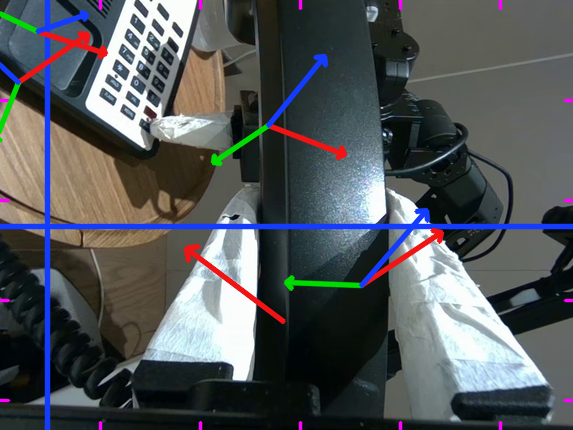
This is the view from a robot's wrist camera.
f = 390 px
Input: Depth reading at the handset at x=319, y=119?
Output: About 0.098 m.
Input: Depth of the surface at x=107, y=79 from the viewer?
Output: Its depth is about 0.309 m.
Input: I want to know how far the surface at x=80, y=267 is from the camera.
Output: 1.021 m or so.
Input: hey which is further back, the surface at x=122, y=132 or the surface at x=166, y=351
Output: The surface at x=122, y=132 is farther.
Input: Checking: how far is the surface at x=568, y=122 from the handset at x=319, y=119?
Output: Approximately 0.968 m.
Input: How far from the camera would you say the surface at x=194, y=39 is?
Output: 0.475 m, roughly.
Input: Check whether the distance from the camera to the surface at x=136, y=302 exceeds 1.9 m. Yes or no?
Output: No.
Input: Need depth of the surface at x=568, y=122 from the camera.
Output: Roughly 0.839 m.
